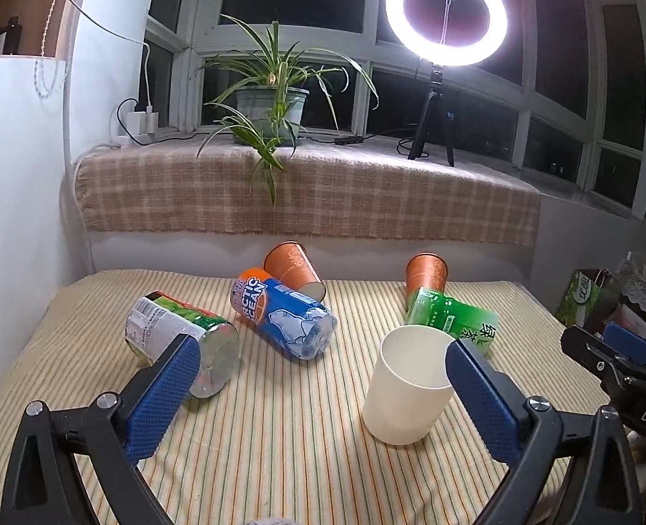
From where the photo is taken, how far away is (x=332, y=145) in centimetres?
57.7

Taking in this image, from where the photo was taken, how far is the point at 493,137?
1.236 m

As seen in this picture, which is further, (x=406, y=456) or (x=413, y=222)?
(x=413, y=222)

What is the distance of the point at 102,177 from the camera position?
391mm

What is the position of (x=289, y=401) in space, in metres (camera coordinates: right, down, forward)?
(-0.033, 0.137, 0.270)

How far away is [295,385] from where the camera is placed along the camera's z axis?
289mm

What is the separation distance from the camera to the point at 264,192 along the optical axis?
1.472 feet

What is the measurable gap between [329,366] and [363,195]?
0.901 ft

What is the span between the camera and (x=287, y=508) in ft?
0.556

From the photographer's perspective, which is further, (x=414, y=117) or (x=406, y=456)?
(x=414, y=117)

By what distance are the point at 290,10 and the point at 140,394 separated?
4.355 ft

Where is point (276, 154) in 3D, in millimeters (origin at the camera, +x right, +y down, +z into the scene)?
(-72, -166, 432)

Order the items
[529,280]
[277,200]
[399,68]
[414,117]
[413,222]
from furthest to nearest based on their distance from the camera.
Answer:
[414,117]
[399,68]
[529,280]
[413,222]
[277,200]

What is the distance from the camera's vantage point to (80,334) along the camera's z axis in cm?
28.3

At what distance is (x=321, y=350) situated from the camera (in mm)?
325

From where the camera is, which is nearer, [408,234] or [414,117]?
[408,234]

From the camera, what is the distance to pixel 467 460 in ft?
0.690

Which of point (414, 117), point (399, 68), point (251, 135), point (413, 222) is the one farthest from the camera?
point (414, 117)

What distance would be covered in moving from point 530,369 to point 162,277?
575mm

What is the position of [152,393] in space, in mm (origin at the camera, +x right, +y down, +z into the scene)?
(-47, 37, 67)

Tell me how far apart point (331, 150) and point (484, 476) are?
0.522m

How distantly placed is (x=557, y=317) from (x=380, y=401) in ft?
2.772

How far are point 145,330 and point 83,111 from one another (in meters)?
0.473
